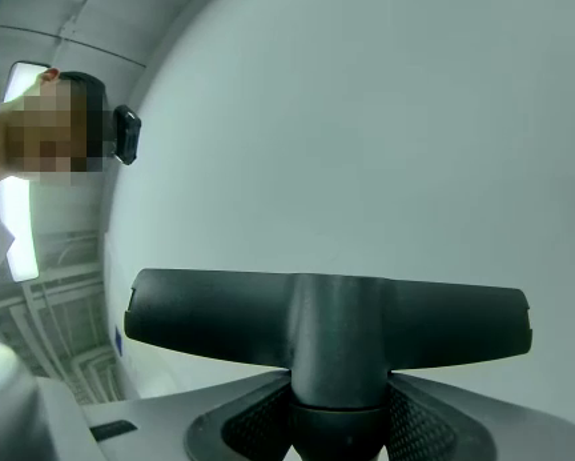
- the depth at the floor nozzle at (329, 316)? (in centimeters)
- Estimated at 8.2 centimeters.
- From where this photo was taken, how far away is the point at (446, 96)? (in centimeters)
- Somewhere near 23.8 centimeters.
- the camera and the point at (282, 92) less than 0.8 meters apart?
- Yes
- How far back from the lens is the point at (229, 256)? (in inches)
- Approximately 18.9 inches.
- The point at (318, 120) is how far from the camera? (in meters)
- Close to 0.367 meters.
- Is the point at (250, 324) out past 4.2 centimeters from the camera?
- Yes
